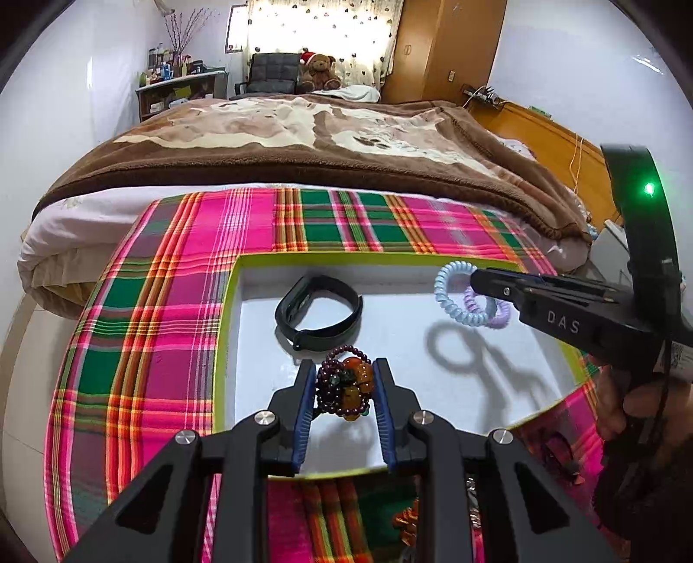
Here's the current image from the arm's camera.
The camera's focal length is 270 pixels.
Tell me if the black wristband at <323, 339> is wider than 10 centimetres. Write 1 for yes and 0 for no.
0
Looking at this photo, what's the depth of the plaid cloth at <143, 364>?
I'd estimate 0.146 metres.
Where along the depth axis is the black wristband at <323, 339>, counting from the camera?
About 0.168 metres from the camera.
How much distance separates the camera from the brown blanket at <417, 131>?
It's about 1.074 metres away.
